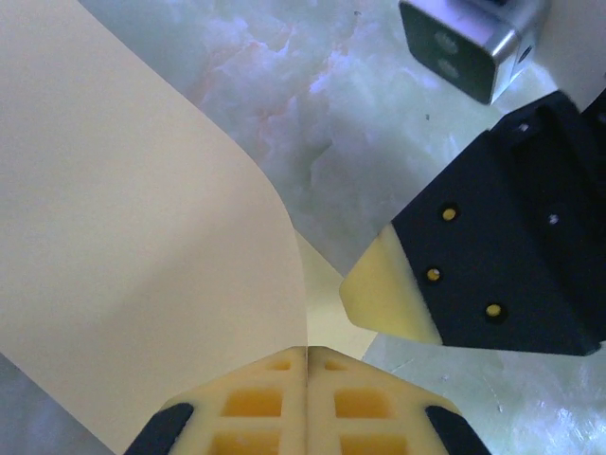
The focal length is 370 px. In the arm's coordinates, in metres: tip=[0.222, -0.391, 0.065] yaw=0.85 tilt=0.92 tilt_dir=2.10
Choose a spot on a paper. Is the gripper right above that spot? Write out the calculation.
Paper: at (152, 275)
Going straight down, the gripper lands at: (254, 348)
Offset right in the image ≈ -0.040 m
Offset up in the image ≈ 0.024 m
Image right, in the arm's axes = (cos(yaw), sin(yaw)) = (cos(0.85), sin(0.85)) = (0.660, 0.751)
Image up, in the arm's axes = (-sin(yaw), cos(yaw)) = (-0.751, 0.660)
Move = offset right * image right + offset up * image up = -0.040 * (0.660, 0.751) + 0.024 * (-0.751, 0.660) = (-0.044, -0.014) m
Target = tip + move = (0.222, -0.391) + (-0.044, -0.014) = (0.178, -0.405) m
Length of the move = sqrt((-0.044)^2 + (-0.014)^2) = 0.046 m
Lined up (within 0.02 m)? 0.046 >= 0.02, so no
